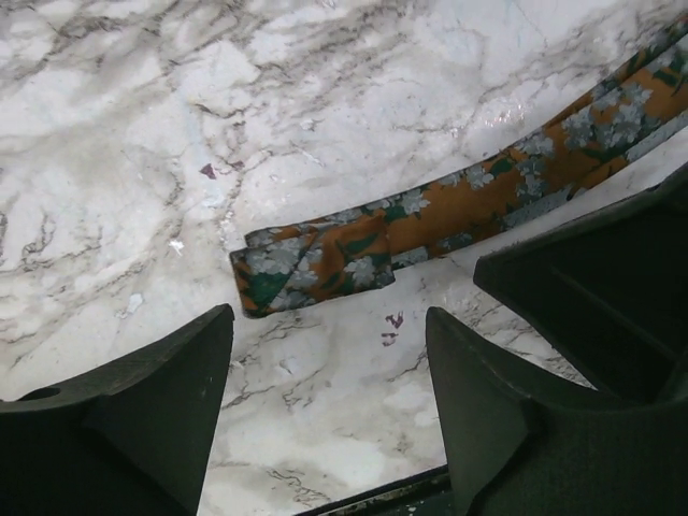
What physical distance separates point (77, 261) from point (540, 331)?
9.59 inches

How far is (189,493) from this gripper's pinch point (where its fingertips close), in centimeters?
6.7

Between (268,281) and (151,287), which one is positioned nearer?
(268,281)

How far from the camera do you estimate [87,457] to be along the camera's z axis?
0.217 feet

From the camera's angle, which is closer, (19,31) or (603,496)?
(603,496)

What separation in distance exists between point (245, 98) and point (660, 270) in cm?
21.0

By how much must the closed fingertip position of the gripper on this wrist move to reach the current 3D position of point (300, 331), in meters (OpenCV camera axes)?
(-0.021, 0.021, 0.096)

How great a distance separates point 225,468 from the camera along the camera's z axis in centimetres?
25.1

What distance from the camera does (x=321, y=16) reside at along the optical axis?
23.2 cm

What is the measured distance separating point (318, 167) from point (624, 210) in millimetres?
160

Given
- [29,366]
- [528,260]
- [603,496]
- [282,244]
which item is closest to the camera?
[603,496]

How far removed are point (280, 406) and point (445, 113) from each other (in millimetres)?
194

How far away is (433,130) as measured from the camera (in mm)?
237

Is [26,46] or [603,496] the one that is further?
[26,46]

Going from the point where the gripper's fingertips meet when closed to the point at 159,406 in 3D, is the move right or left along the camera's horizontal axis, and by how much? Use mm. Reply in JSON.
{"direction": "left", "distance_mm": 34}

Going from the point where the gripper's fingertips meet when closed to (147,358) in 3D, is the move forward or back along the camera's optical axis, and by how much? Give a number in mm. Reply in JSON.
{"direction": "back", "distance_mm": 53}

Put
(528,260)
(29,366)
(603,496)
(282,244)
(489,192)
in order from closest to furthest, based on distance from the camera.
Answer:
1. (603,496)
2. (528,260)
3. (282,244)
4. (489,192)
5. (29,366)

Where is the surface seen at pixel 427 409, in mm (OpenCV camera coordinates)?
(47, 86, 249)

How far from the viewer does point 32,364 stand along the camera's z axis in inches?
9.65

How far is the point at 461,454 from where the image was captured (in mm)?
105

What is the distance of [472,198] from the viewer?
22.4 cm

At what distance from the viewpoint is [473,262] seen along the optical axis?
0.796ft

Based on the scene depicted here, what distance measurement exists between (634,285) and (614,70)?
17.6 centimetres

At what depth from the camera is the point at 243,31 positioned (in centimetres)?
23.2

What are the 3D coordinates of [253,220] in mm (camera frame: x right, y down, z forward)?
(-54, -24, 240)

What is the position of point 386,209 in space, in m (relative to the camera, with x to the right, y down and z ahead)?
(0.021, -0.029, 0.227)

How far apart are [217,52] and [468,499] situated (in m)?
0.242
